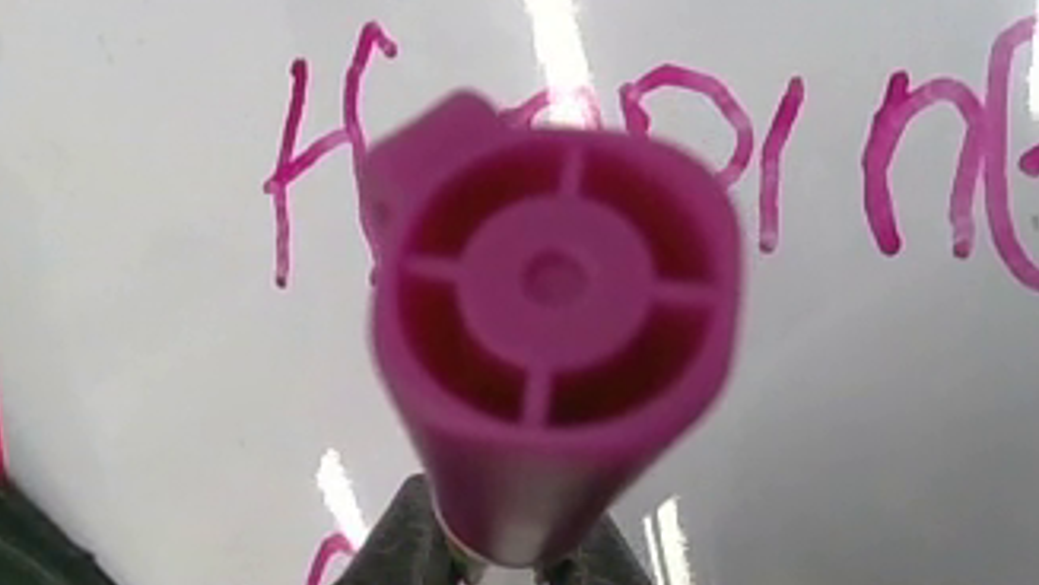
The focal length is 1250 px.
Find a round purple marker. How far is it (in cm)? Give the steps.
Location: (557, 262)
Edge pixels: (372, 338), (734, 314)
Apparent size = √((734 - 372)² + (338 - 314)²) = 363 px
Real size ≈ 1.5 cm
Depth = focal length × real size / apparent size = 1250 × 1.5 / 363 = 5.2 cm
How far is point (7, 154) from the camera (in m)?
0.24
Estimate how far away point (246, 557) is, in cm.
23.3
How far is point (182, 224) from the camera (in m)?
0.22
